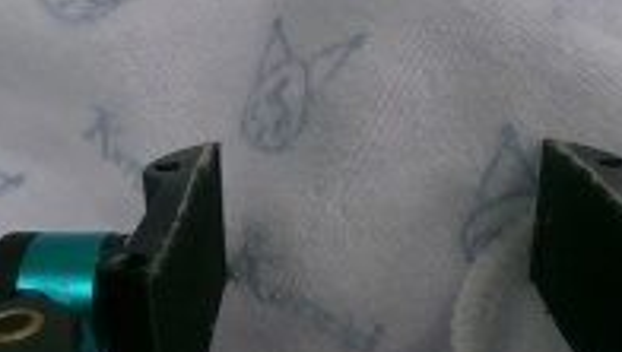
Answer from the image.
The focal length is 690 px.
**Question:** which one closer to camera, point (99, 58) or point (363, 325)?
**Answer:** Point (363, 325) is nearer the lens.

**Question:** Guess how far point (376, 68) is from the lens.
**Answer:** Roughly 112 millimeters from the viewpoint.

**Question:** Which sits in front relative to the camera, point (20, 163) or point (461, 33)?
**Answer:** That would be point (461, 33).

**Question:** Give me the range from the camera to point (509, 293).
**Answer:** About 97 millimeters.

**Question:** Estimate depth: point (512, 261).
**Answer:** The depth is 98 millimeters.

